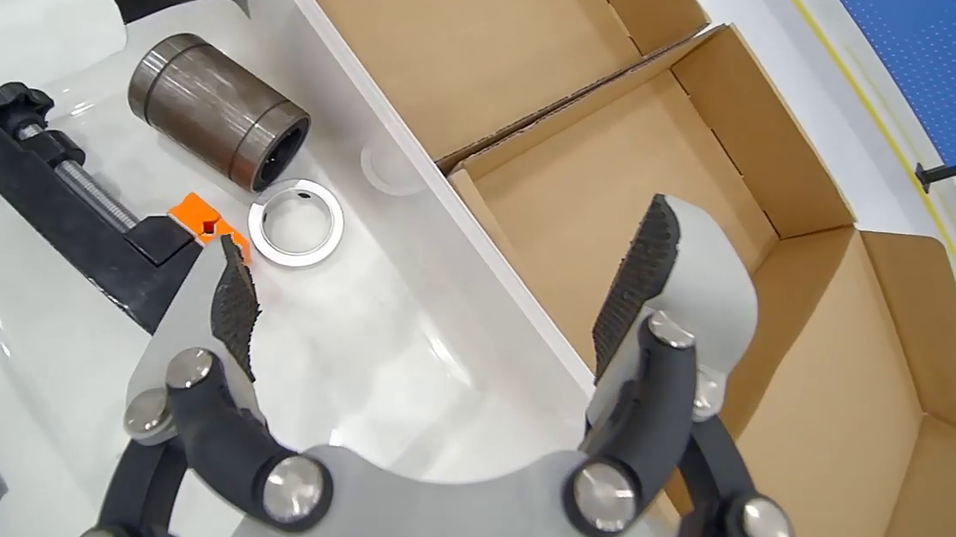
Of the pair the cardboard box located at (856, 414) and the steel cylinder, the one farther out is the cardboard box.
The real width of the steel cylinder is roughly 0.047 metres.
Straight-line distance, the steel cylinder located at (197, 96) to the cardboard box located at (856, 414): 0.468 metres.
